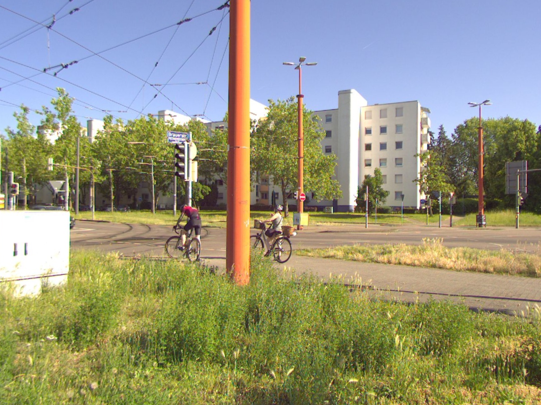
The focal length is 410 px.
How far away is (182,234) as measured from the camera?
12063 mm

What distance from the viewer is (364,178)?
199 ft

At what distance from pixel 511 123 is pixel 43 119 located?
76846 mm

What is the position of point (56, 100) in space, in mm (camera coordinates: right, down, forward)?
(-23213, -10624, 44053)

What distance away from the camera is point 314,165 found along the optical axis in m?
58.6

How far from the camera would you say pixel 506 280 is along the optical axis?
8.65m

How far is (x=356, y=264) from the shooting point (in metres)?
10.9

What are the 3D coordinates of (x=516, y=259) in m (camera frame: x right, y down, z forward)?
(6.10, 1.36, 10.33)

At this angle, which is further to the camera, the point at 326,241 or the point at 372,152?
the point at 372,152

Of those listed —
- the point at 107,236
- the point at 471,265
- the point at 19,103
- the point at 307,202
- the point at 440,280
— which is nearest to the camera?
the point at 440,280

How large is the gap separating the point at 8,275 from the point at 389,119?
7149 cm

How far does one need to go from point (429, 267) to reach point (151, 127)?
1890 inches

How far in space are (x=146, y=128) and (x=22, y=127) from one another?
1452 cm

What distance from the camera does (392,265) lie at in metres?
10.7

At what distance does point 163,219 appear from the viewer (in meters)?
39.9

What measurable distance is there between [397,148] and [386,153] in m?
2.05

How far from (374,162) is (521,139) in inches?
1078

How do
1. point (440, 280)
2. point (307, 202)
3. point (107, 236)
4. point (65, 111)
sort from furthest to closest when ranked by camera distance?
point (307, 202) → point (65, 111) → point (107, 236) → point (440, 280)

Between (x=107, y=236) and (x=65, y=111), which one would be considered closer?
(x=107, y=236)

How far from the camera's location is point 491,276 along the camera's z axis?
917 cm

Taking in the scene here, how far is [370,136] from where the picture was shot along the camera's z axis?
73.3 metres

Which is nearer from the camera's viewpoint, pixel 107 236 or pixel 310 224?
pixel 107 236

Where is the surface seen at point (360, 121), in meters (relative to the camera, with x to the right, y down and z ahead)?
(16.04, -13.94, 74.09)
